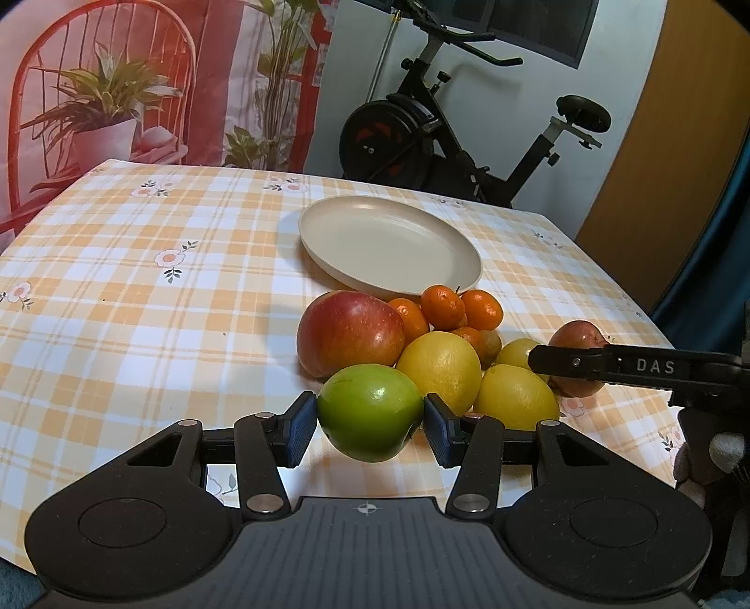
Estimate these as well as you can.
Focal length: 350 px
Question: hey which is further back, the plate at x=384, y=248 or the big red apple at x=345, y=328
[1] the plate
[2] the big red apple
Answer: 1

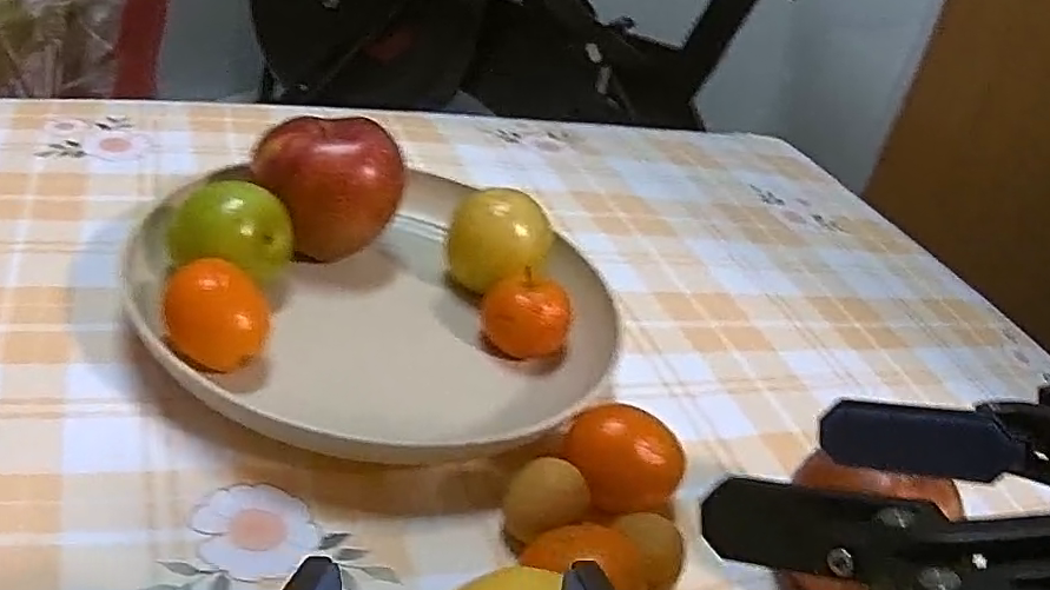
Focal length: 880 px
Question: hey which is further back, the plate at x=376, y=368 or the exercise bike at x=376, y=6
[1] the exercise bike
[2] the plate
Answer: 1

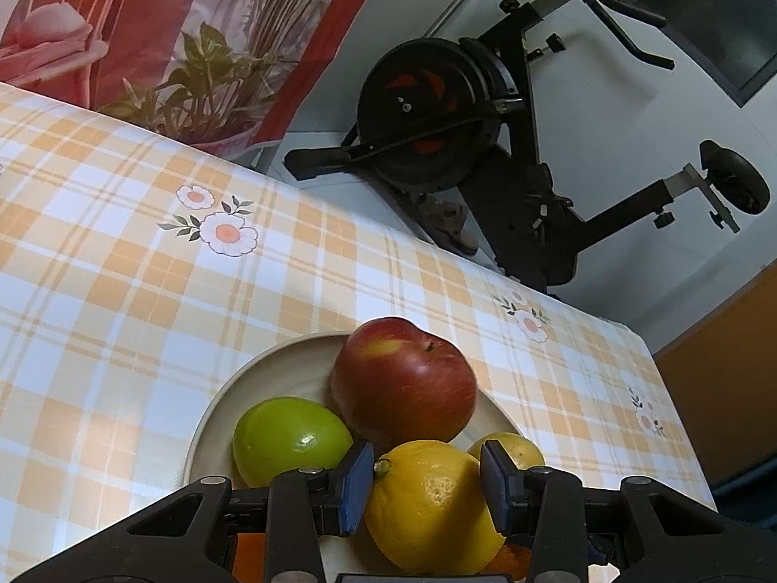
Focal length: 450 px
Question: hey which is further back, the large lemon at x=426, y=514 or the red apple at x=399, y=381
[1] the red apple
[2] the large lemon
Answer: 1

